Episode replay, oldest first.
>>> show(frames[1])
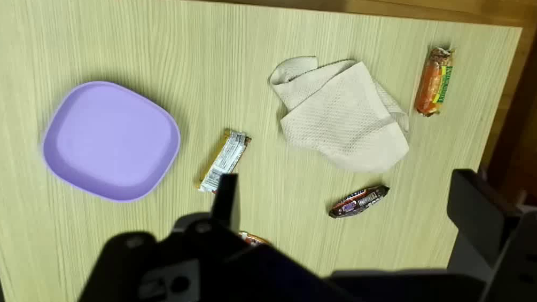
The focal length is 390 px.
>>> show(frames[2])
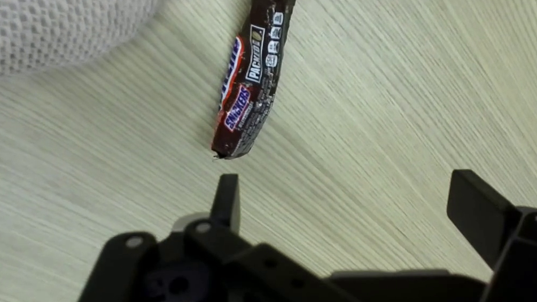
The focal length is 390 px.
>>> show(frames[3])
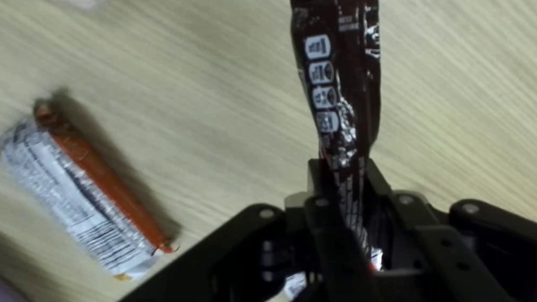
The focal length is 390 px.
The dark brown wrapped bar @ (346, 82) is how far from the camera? approximately 12.8 cm
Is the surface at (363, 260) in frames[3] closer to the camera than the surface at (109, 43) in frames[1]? yes
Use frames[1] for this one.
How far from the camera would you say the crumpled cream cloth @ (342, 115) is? approximately 67.3 cm
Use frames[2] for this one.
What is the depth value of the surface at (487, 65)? approximately 33.3 cm
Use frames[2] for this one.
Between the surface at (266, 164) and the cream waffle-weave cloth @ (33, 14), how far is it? approximately 18.3 cm
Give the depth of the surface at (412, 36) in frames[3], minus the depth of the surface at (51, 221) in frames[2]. -4.5 cm
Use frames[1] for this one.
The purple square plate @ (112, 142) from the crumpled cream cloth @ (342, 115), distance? approximately 38.5 cm
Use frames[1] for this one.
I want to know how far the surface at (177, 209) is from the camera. approximately 70.6 cm
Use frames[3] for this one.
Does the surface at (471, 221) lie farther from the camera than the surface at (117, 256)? no
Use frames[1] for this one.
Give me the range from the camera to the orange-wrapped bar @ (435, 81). approximately 67.4 cm
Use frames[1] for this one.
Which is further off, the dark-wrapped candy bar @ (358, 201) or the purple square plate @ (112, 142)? the dark-wrapped candy bar
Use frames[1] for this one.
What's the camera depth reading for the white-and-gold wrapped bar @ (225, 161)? approximately 65.7 cm
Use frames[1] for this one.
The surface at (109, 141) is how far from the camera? approximately 63.0 cm
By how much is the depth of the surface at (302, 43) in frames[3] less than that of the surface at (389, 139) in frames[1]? 56.0 cm
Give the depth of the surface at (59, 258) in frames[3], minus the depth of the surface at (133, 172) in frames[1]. -39.1 cm
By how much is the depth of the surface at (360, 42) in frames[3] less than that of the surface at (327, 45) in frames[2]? 16.0 cm
